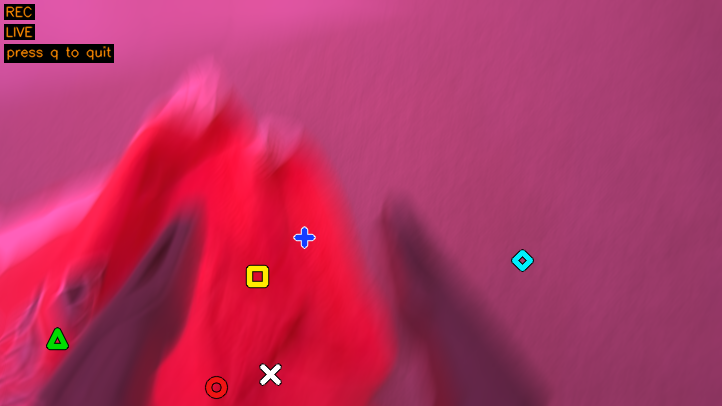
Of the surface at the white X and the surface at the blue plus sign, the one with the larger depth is the surface at the blue plus sign.
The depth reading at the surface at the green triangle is 5.0 inches.
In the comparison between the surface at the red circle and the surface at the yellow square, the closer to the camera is the surface at the red circle.
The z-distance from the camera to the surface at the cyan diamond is 6.5 inches.
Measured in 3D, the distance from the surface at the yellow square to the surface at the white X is 1.3 inches.
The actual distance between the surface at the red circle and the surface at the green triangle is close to 2.0 inches.
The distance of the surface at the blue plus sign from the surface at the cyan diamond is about 3.2 inches.
